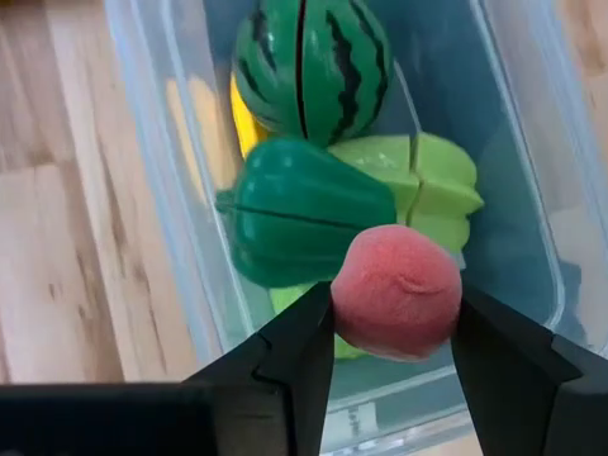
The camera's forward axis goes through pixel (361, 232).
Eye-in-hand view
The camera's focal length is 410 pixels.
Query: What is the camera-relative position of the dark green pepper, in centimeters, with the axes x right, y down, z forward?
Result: -1.7, -0.6, 12.1
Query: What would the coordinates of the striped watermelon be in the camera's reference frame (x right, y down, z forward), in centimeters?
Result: -1.7, -5.6, 13.8
